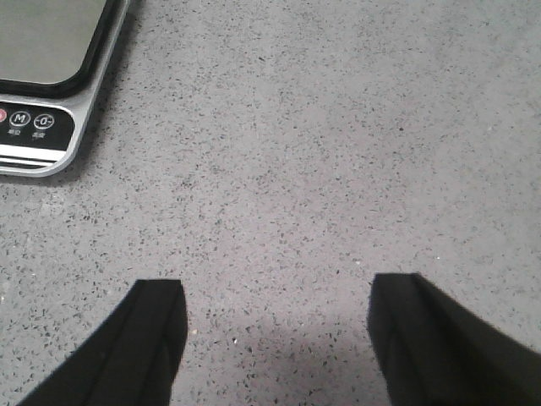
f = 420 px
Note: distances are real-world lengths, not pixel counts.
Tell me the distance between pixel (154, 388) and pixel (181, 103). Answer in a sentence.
A straight line from pixel (154, 388) to pixel (181, 103) would be 264 mm long.
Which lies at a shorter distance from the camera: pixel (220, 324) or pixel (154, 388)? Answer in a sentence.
Looking at pixel (220, 324) and pixel (154, 388), the camera sits closer to pixel (154, 388).
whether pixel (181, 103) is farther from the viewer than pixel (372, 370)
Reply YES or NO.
YES
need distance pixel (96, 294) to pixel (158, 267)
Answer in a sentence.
The actual distance between pixel (96, 294) and pixel (158, 267) is close to 36 mm.
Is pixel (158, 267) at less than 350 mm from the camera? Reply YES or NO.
YES
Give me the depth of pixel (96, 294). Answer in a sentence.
In this image, the depth of pixel (96, 294) is roughly 239 mm.
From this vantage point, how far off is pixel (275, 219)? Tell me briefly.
Pixel (275, 219) has a depth from the camera of 278 mm.
